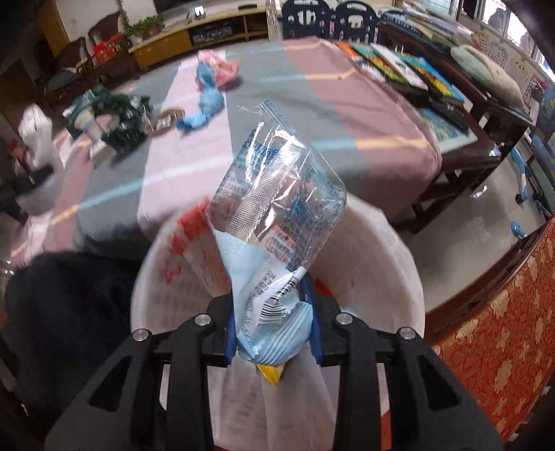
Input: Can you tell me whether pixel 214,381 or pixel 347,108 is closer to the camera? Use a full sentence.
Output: From the camera's viewpoint, the closer of pixel 214,381 and pixel 347,108 is pixel 214,381.
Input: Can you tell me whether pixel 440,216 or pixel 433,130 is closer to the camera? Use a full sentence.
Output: From the camera's viewpoint, the closer of pixel 440,216 and pixel 433,130 is pixel 433,130.
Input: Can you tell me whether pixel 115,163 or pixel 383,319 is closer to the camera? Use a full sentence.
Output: From the camera's viewpoint, the closer of pixel 115,163 and pixel 383,319 is pixel 383,319.
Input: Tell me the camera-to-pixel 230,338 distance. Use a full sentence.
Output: The z-distance from the camera to pixel 230,338 is 71 millimetres.
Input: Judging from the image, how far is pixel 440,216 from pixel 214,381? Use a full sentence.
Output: The direct distance between pixel 440,216 and pixel 214,381 works out to 926 millimetres.
